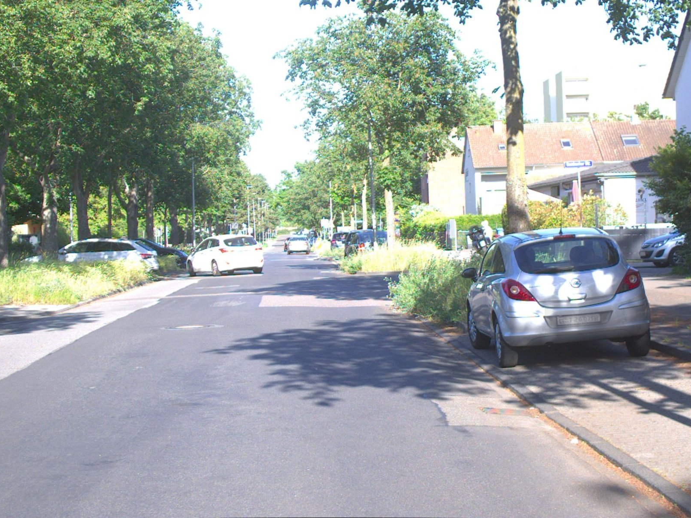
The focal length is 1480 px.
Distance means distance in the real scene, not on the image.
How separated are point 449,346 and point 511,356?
132 inches

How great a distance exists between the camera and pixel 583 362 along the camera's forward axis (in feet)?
54.4

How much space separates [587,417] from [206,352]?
277 inches

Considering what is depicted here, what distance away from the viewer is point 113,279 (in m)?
39.0

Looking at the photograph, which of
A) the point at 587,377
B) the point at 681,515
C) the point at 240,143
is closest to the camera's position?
the point at 681,515

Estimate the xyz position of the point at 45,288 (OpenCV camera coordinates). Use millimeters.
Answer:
(-6897, 666, 34009)

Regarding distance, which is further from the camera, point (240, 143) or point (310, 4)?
point (240, 143)

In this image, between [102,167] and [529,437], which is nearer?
[529,437]

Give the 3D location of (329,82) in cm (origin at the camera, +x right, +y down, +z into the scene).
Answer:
(-53, -591, 4993)

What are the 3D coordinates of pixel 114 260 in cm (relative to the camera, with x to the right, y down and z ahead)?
(-659, 4, 4214)

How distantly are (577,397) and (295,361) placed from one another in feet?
14.2

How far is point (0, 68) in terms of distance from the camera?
3050 cm

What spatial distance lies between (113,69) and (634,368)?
27958 millimetres

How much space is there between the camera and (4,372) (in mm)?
16756

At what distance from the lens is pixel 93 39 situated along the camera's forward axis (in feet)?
126

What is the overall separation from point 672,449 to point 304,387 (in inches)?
180

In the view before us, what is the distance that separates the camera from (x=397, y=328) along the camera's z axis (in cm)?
2280

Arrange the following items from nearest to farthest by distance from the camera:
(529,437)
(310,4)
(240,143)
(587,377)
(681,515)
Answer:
1. (681,515)
2. (529,437)
3. (587,377)
4. (310,4)
5. (240,143)

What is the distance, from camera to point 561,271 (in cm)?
1606

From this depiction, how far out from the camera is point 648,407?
12.7 m

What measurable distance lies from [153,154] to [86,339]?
130 feet

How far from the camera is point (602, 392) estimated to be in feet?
45.7

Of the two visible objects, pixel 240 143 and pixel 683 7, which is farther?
pixel 240 143
